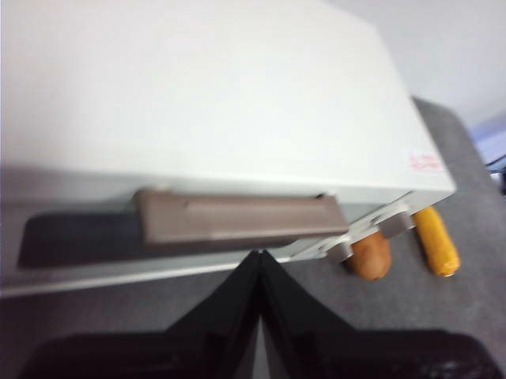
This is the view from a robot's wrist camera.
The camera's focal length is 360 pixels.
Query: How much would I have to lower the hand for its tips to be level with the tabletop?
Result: The drop is 24.1 cm.
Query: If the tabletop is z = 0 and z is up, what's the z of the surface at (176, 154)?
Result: It's 20.5 cm up.
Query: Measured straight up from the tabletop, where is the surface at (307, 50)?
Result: It's 20.5 cm up.
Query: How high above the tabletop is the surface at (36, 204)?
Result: It's 17.3 cm up.
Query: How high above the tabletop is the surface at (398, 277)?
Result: Its height is 0.0 cm.
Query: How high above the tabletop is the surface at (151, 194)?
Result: Its height is 19.3 cm.
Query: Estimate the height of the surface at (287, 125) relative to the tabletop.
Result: Its height is 20.5 cm.
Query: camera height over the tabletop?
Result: The camera is at 34.2 cm.
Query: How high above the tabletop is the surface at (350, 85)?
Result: It's 20.5 cm up.
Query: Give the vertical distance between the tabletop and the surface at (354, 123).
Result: It's 20.6 cm up.
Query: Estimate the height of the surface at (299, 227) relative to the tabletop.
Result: Its height is 19.4 cm.
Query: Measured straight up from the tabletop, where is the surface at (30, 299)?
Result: It's 0.0 cm up.
